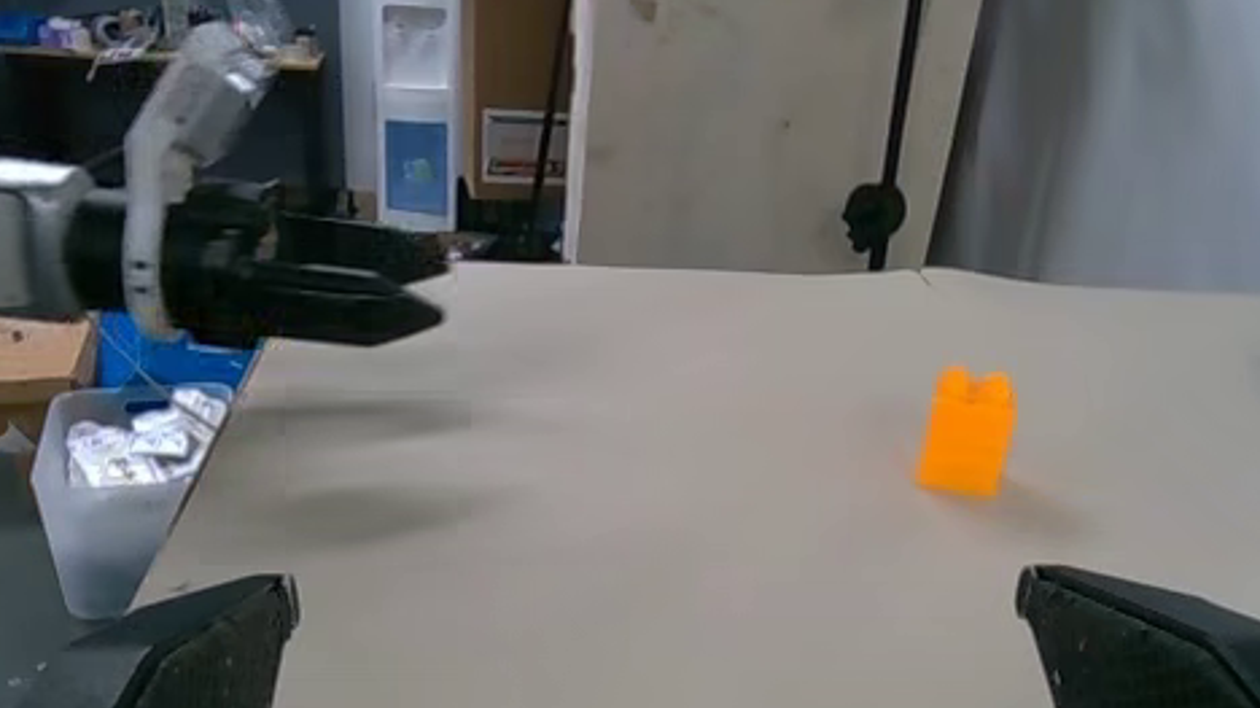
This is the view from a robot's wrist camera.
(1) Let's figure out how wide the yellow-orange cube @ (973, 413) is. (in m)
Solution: 0.031 meters.
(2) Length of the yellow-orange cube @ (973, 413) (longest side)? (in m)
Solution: 0.045 meters.
